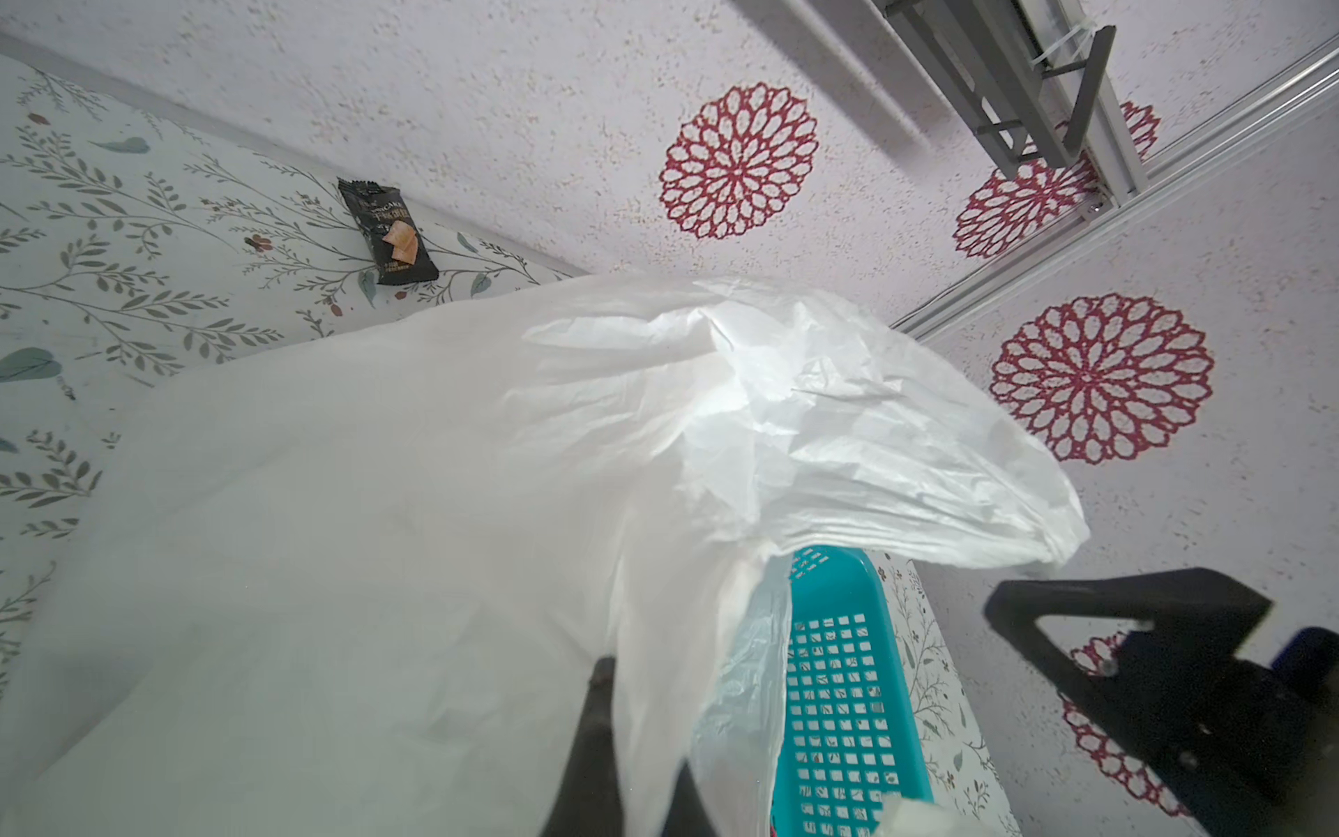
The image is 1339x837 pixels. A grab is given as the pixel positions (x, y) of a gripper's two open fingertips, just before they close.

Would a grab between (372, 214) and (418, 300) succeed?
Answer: No

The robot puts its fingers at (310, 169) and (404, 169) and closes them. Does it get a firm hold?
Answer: No

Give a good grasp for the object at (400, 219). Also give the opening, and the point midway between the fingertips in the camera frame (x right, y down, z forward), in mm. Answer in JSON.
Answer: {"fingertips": [[340, 259], [442, 255]], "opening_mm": 85, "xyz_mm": [-200, -126, 394]}

